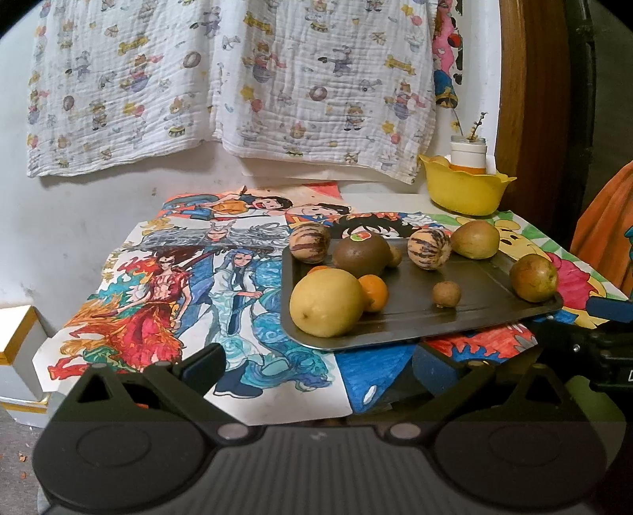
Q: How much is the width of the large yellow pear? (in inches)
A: 2.2 inches
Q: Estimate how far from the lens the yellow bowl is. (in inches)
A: 19.6 inches
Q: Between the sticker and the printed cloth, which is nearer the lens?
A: The sticker
